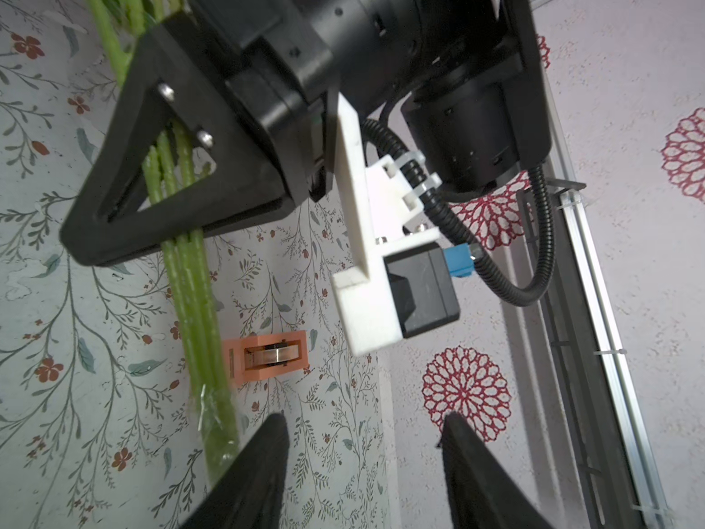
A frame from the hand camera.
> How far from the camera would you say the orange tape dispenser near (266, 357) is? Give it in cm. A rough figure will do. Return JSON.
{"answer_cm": 34}
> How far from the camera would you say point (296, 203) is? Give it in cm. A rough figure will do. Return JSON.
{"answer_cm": 14}
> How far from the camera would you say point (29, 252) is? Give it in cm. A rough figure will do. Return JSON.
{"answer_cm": 24}
